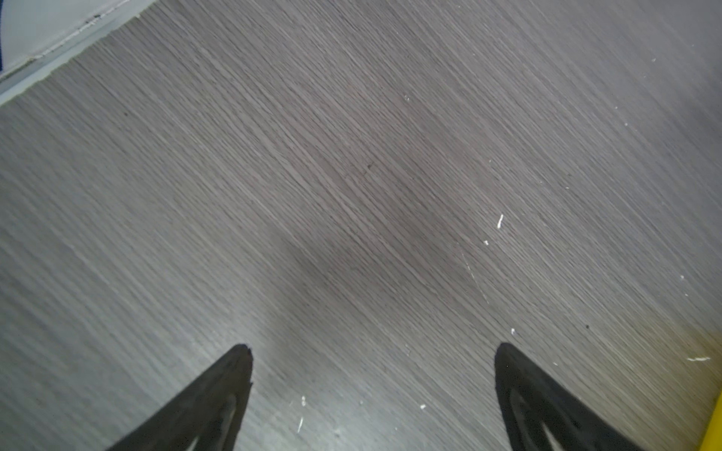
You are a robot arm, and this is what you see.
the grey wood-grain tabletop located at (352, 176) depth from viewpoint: 156 millimetres
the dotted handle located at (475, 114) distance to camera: Not found
